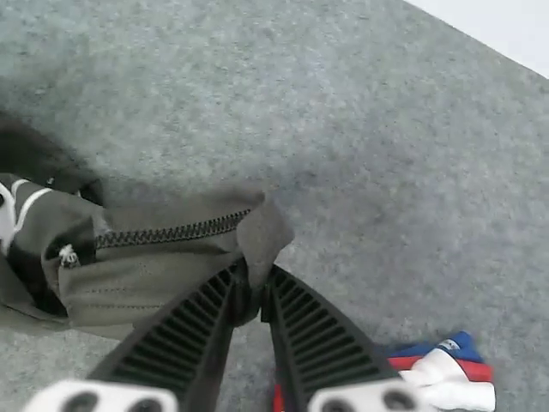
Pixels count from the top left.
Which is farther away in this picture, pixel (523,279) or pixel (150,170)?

pixel (523,279)

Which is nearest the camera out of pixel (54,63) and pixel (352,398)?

pixel (352,398)

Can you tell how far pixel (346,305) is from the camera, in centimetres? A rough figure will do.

32 cm

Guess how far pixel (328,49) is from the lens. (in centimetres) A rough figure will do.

35 cm

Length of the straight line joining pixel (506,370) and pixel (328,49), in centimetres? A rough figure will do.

34 cm

